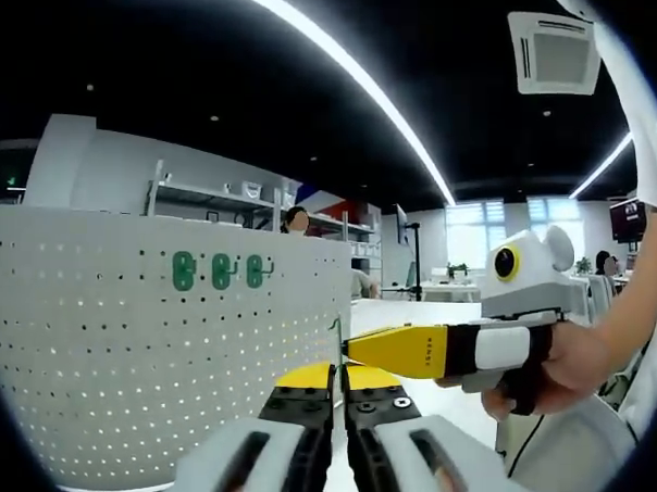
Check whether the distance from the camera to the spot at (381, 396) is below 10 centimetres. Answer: Yes.
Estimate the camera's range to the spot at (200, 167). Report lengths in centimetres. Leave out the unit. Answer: 252.8
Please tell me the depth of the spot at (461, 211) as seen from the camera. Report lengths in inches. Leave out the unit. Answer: 203.0
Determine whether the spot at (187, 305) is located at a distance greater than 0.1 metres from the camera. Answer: Yes.
